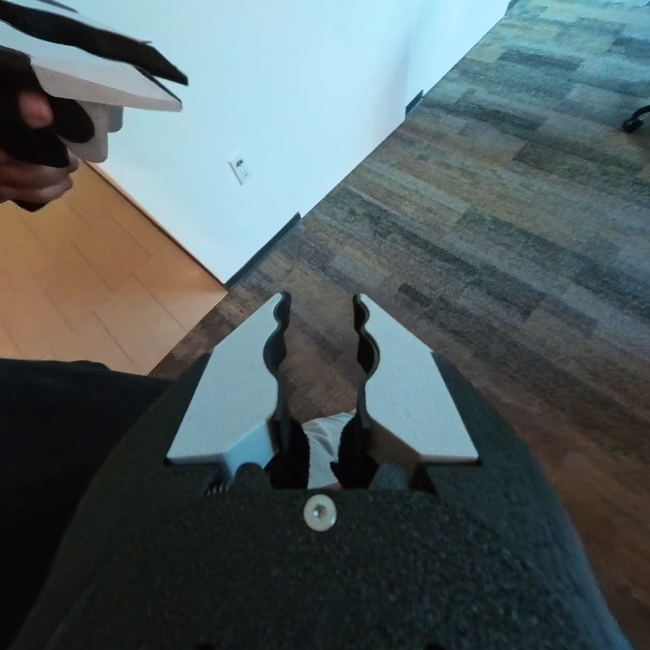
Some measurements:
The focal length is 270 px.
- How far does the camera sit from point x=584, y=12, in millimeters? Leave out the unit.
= 1729
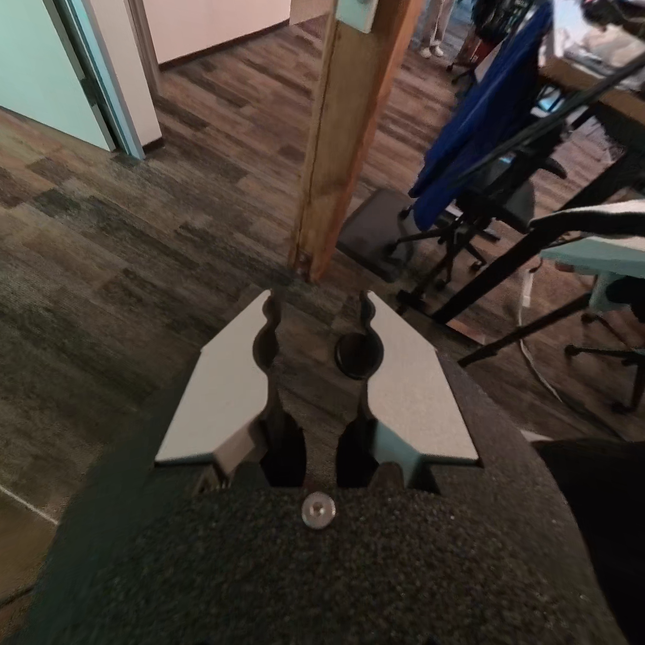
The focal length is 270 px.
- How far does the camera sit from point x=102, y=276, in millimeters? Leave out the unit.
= 1273
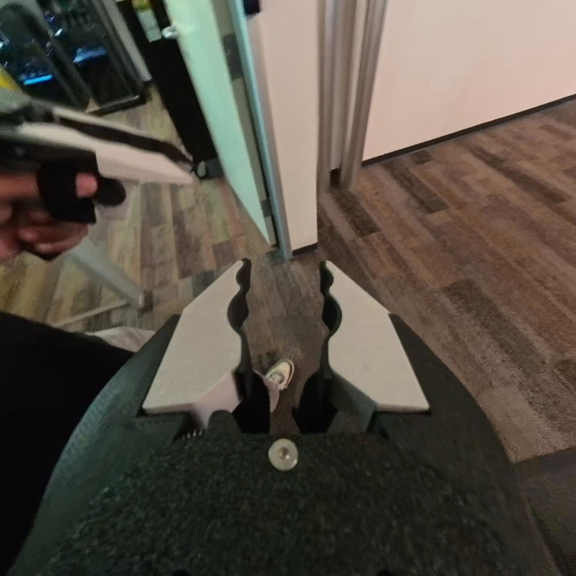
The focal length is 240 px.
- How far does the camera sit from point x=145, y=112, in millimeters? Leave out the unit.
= 3005
